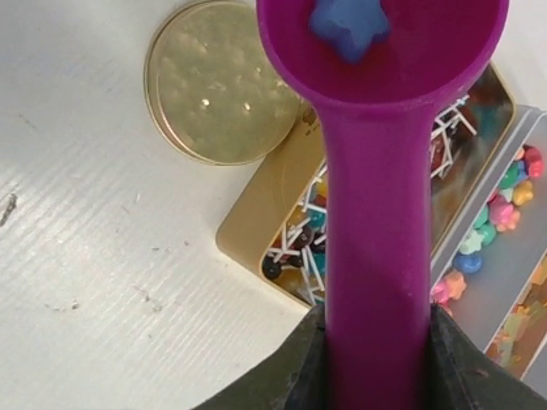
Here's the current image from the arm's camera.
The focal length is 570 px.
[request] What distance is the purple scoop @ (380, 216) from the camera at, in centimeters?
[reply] Approximately 11.2 cm.
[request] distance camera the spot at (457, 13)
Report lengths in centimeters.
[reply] 11.8 cm.
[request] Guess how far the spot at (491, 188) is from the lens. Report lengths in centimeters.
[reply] Looks like 35.3 cm.
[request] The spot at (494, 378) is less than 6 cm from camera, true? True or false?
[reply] false
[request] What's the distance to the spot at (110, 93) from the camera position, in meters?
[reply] Close to 0.286 m.
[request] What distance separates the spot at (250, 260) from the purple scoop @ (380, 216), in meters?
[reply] Roughly 0.193 m in a straight line.
